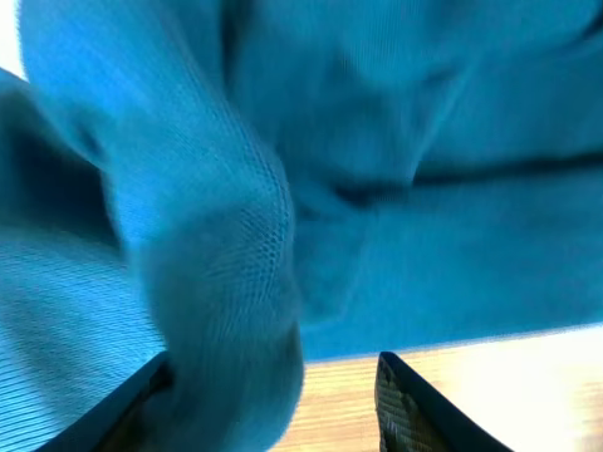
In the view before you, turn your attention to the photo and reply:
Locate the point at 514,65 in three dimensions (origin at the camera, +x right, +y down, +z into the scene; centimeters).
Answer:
(9.9, -7.5, 19.5)

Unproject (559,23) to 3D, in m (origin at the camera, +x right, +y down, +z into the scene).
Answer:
(0.112, -0.088, 0.181)

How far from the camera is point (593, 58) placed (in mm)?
199

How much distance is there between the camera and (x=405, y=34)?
17.5 cm

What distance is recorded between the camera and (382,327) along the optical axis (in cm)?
25.8

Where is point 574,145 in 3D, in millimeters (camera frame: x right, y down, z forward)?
(143, -43, 220)

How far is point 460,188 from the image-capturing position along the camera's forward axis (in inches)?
8.66

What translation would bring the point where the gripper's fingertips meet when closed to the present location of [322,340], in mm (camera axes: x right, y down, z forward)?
(19, 38, 162)

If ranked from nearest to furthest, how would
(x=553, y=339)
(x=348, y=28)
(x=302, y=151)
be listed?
(x=348, y=28) < (x=302, y=151) < (x=553, y=339)

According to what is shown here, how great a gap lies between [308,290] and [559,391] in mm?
245

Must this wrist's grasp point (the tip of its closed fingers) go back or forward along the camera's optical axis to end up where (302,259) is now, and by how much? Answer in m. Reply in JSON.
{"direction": "forward", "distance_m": 0.128}

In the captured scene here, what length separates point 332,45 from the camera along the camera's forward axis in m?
0.174

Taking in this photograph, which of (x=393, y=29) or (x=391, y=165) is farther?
(x=391, y=165)

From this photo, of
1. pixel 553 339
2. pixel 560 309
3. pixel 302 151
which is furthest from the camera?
pixel 553 339

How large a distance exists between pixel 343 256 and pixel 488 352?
0.492ft

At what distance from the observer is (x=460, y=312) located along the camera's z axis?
0.260 m

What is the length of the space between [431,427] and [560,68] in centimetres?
20.2

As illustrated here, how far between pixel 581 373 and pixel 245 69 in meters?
0.339

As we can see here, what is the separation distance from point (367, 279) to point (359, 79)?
4.31 inches

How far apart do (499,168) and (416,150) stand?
5.0 centimetres

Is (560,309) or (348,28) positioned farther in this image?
(560,309)

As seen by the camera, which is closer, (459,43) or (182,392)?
(182,392)

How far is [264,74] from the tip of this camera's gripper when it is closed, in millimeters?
129

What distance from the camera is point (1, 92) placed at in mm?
161

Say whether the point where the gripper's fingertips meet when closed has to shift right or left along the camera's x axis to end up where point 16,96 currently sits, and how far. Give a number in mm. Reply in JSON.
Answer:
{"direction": "left", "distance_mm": 112}

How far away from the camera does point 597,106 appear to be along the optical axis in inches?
8.36

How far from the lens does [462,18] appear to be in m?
0.175
